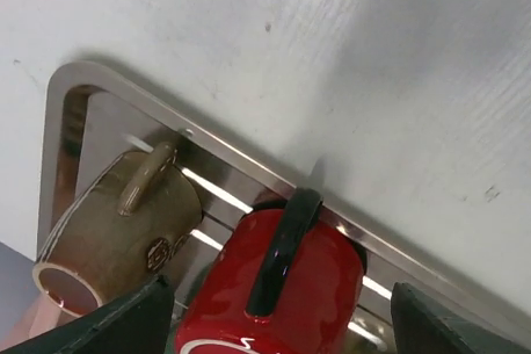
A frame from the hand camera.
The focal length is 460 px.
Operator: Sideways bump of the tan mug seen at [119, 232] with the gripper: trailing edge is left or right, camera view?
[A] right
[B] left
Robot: A
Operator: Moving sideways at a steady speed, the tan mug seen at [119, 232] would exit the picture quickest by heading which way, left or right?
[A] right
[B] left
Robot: B
